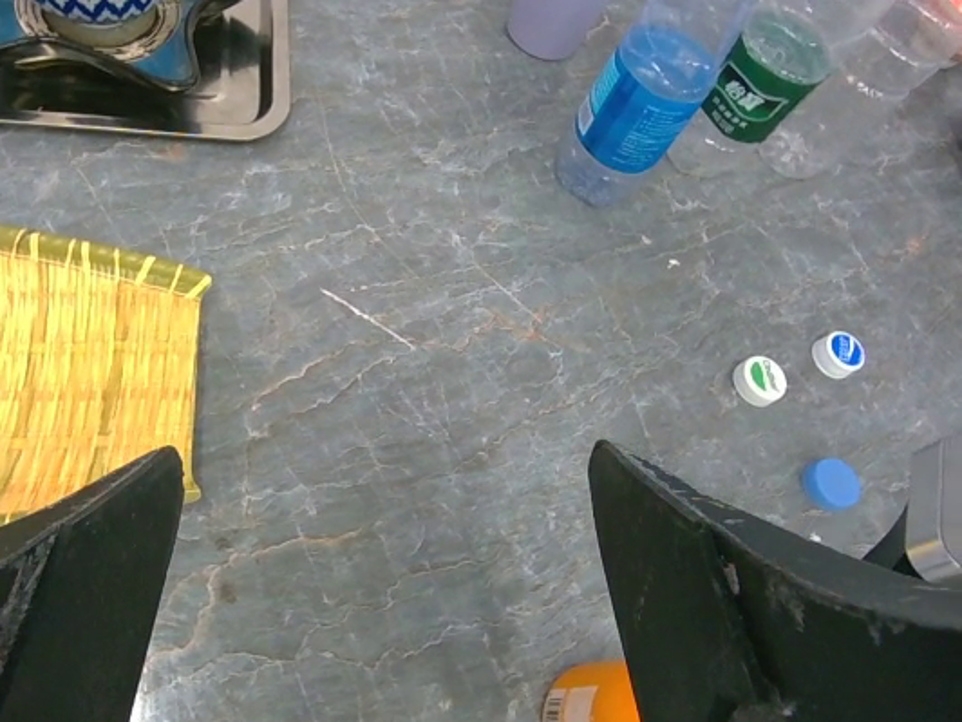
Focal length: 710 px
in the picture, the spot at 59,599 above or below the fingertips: Below.
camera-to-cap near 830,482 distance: 442 mm.
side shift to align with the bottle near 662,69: 155 mm to the right.
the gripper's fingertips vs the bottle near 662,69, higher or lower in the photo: Lower.
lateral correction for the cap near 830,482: 277 mm to the right.
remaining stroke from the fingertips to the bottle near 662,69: 308 mm.
